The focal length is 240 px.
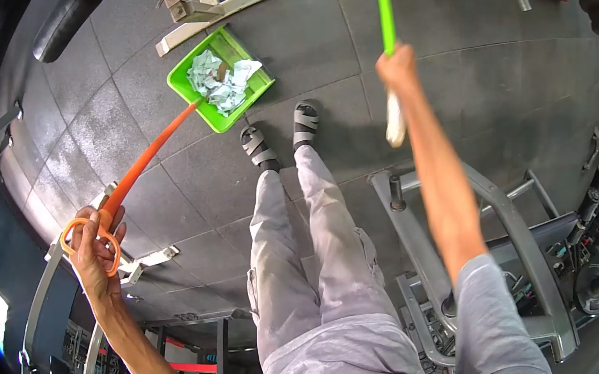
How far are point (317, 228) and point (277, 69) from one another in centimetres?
61.8

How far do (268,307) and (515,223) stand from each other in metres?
0.927

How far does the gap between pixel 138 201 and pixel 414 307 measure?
212.0 centimetres

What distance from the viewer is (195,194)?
1.159 m

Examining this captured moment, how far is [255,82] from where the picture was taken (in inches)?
34.20

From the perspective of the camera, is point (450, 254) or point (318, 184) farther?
point (318, 184)

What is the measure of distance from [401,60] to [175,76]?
2.417ft

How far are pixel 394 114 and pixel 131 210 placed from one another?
58.91 inches

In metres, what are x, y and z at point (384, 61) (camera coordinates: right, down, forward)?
(0.149, -0.229, 0.376)

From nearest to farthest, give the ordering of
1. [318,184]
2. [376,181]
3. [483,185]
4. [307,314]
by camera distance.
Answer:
[307,314] < [318,184] < [483,185] < [376,181]

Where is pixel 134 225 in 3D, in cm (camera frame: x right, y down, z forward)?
(-109.3, 26.1, 129.9)

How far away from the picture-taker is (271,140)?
41.97 inches

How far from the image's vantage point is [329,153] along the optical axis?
1.063 meters

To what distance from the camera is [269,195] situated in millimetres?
869

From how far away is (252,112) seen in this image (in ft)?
3.178

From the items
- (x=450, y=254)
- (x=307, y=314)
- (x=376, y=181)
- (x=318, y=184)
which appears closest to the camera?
(x=450, y=254)

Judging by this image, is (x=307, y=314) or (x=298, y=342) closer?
(x=298, y=342)

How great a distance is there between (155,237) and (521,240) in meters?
1.920

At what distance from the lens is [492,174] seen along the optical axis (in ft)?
4.326

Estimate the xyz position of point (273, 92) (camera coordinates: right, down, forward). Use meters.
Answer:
(-0.111, -0.378, 0.919)

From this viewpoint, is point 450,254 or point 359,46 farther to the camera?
point 359,46

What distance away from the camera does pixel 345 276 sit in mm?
497

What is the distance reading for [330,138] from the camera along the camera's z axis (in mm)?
1022
